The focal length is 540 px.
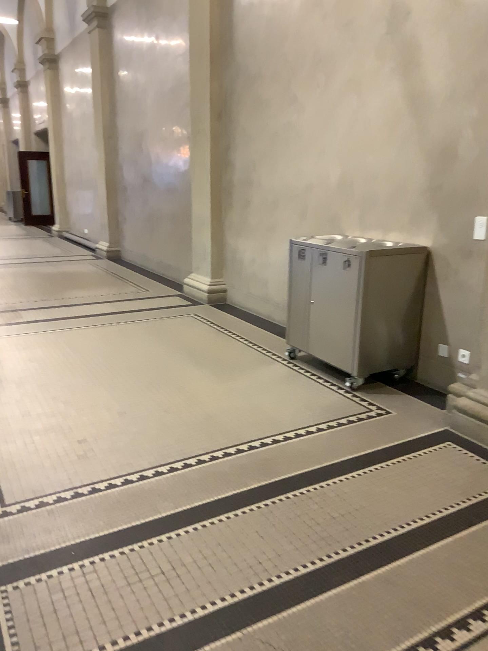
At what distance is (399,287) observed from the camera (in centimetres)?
403

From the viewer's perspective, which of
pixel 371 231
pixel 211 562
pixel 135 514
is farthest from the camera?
pixel 371 231

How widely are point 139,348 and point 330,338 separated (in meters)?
1.67

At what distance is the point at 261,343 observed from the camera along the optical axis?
16.3 ft

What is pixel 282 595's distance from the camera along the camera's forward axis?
1.97 metres

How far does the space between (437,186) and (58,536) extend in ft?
10.3

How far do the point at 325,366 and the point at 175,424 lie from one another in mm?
1546

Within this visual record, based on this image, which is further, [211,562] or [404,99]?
[404,99]

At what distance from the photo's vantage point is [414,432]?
3268mm

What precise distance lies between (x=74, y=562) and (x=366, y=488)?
138cm

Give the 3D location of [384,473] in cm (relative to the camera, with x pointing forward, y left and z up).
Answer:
(280, -72, -76)

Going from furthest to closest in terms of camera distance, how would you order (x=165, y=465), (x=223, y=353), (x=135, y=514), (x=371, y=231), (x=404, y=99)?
(x=223, y=353)
(x=371, y=231)
(x=404, y=99)
(x=165, y=465)
(x=135, y=514)

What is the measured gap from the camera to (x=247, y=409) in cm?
354

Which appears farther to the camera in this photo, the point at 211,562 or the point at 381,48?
the point at 381,48

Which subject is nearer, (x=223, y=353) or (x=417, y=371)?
(x=417, y=371)

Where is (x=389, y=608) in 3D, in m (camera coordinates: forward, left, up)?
(1.92, -0.51, -0.99)

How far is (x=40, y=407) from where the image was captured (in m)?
3.54

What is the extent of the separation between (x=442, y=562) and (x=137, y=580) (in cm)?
119

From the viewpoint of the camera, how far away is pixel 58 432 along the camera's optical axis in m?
3.19

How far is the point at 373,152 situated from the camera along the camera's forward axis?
421 centimetres

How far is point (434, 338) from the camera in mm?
3937

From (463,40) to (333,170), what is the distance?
4.76 feet

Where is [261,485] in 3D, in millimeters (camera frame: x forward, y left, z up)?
(2672, -89, -790)
